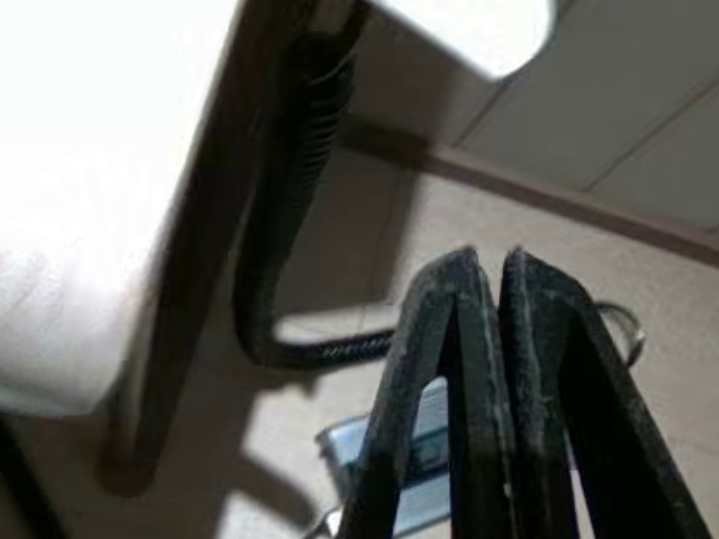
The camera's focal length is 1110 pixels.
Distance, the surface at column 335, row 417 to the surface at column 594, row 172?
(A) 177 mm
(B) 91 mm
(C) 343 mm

C

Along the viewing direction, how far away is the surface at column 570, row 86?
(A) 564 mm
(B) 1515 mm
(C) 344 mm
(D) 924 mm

D

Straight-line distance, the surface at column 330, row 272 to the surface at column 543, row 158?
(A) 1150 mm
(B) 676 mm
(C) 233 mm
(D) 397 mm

C

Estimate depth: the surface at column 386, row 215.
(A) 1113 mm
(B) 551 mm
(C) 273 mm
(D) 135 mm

A

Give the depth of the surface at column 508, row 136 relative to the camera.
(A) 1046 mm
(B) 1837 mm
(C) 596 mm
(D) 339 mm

A

